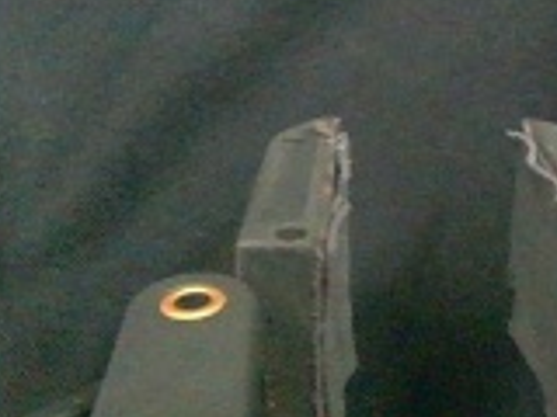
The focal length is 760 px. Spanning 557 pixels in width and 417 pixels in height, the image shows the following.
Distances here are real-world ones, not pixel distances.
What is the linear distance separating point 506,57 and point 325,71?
0.125 feet

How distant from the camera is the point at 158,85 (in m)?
0.147

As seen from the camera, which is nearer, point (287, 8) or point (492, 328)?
point (492, 328)

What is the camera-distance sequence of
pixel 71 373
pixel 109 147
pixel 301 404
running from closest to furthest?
1. pixel 301 404
2. pixel 71 373
3. pixel 109 147

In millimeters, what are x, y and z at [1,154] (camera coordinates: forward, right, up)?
(140, -49, 10)

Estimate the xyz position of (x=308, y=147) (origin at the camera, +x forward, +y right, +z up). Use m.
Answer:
(0.096, 0.004, 0.008)

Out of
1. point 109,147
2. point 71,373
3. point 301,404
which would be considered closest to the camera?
point 301,404

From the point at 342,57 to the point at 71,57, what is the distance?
0.173 ft

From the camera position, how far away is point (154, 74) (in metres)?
0.148

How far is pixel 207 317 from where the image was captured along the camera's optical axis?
0.232ft

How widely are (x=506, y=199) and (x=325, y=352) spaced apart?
0.069m

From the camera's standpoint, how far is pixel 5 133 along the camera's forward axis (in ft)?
0.467

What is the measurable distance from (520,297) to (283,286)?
39 millimetres

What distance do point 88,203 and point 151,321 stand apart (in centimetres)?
7.1

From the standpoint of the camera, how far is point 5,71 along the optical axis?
0.486 ft

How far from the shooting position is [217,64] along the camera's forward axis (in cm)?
14.9

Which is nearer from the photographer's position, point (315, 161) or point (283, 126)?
point (315, 161)

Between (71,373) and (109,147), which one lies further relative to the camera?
(109,147)

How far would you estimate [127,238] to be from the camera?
0.445 feet

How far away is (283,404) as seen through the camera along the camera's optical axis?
81 millimetres

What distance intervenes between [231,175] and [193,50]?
1.12 inches

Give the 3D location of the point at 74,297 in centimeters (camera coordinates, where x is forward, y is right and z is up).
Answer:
(13.1, -3.3, -1.5)

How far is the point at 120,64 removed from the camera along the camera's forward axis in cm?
14.9
